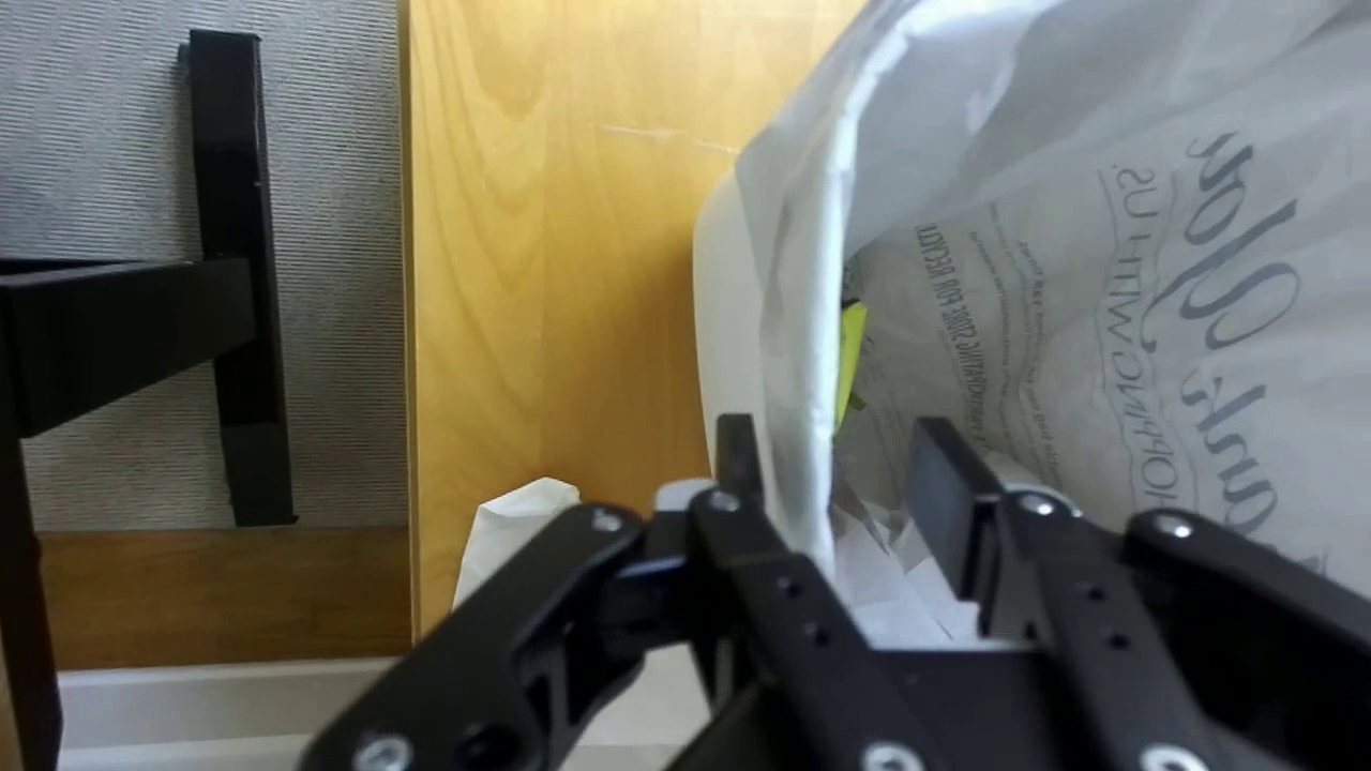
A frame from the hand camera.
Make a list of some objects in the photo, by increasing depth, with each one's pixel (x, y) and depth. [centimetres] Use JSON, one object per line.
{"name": "white plastic bag", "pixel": [641, 729], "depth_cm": 46.7}
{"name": "black metal frame", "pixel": [77, 338], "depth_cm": 66.0}

